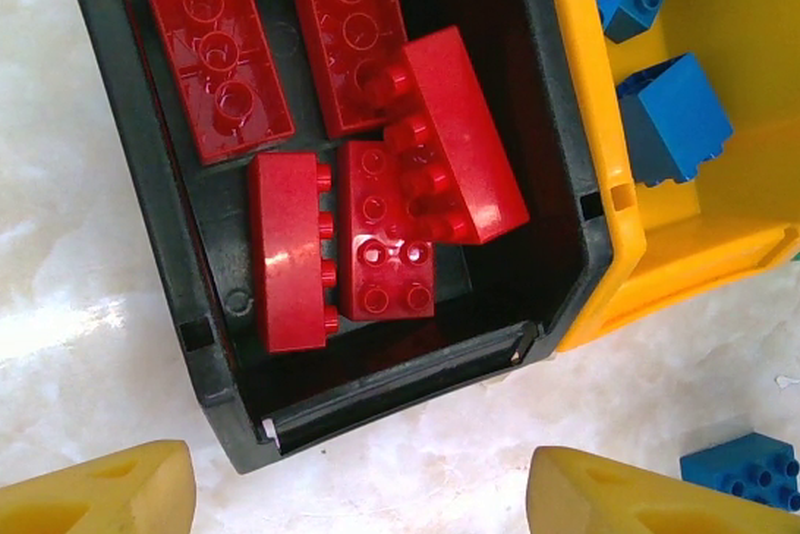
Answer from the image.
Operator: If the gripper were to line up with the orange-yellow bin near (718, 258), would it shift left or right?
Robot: right
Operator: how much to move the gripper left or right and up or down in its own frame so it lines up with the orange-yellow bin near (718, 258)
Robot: 137 millimetres to the right, then 22 millimetres down
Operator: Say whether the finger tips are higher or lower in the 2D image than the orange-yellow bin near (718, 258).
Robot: lower
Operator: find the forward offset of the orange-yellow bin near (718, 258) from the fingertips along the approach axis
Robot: approximately 129 millimetres
